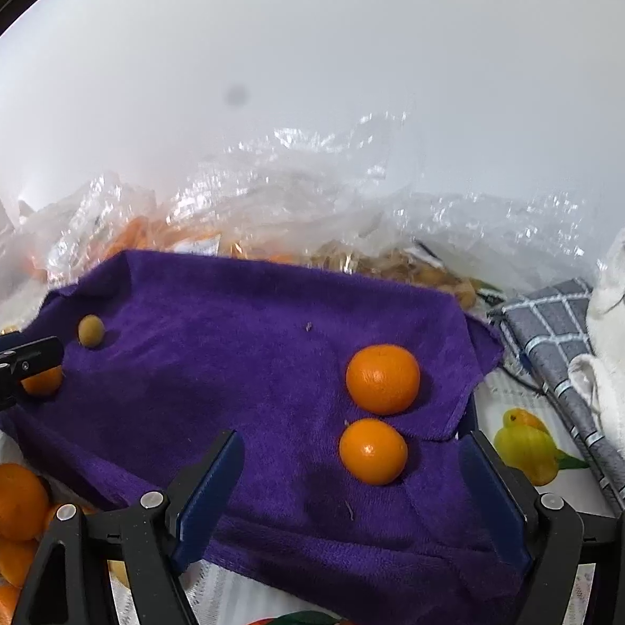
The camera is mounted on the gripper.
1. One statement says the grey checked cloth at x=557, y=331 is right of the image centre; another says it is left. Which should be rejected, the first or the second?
The second.
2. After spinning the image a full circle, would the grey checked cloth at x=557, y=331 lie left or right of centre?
Right.
